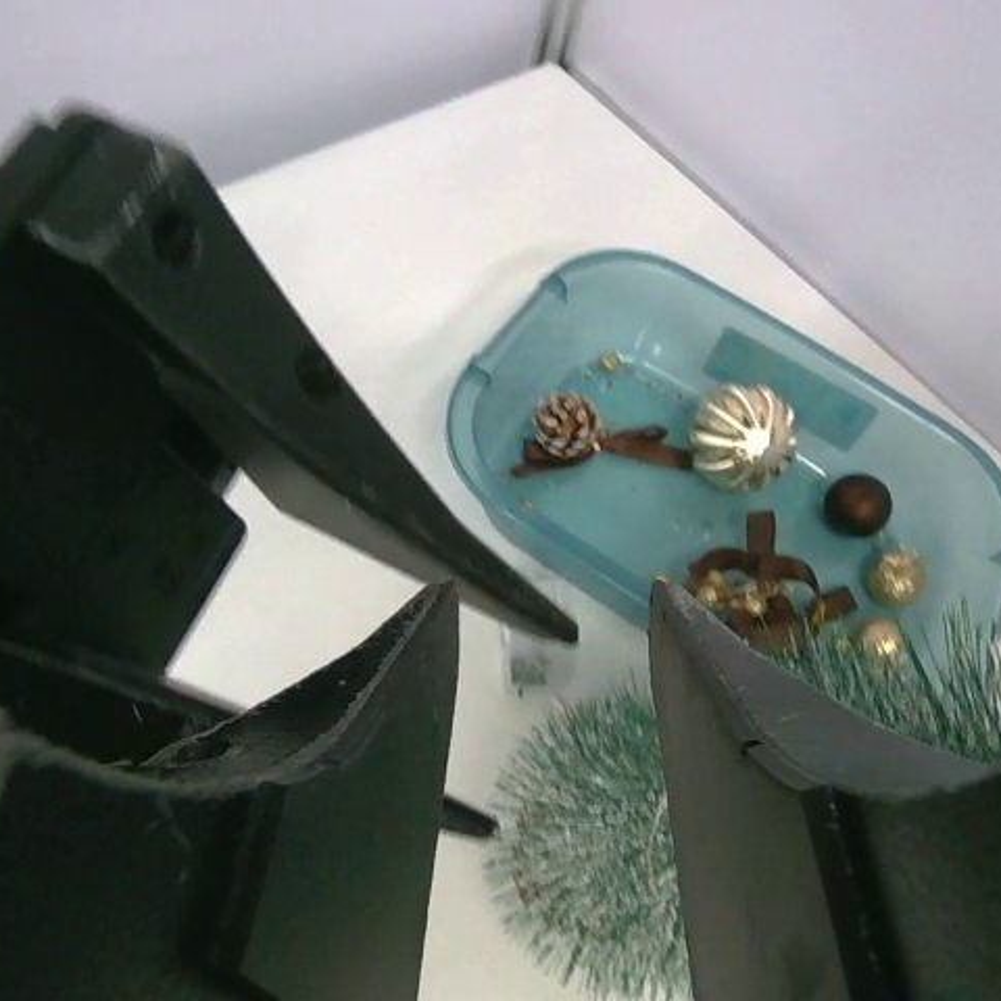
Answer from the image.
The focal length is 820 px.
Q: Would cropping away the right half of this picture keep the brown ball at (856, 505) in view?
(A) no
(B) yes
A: A
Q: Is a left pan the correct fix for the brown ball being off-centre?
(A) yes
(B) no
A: B
